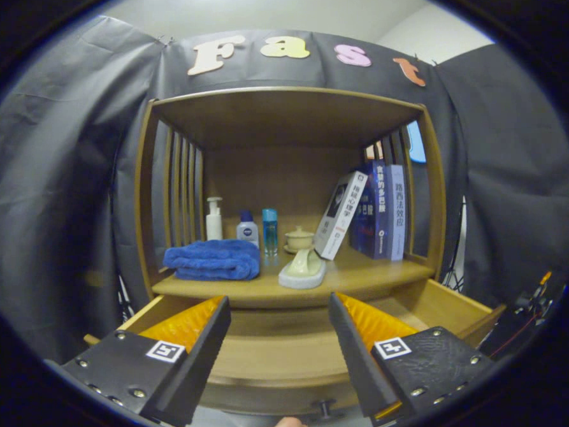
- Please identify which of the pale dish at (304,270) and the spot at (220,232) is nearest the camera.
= pale dish at (304,270)
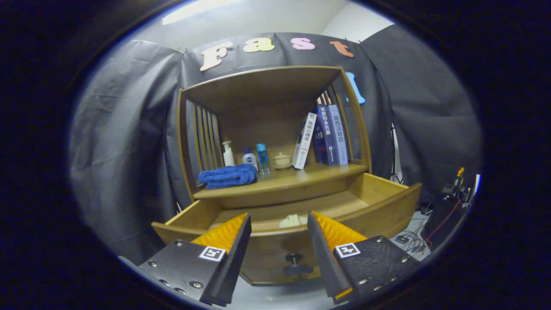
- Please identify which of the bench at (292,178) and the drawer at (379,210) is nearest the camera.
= drawer
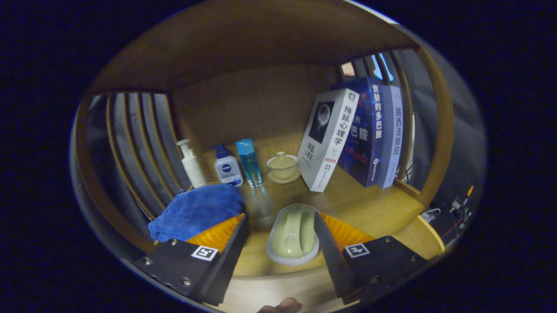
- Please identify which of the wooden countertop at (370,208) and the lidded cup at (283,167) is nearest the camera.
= wooden countertop
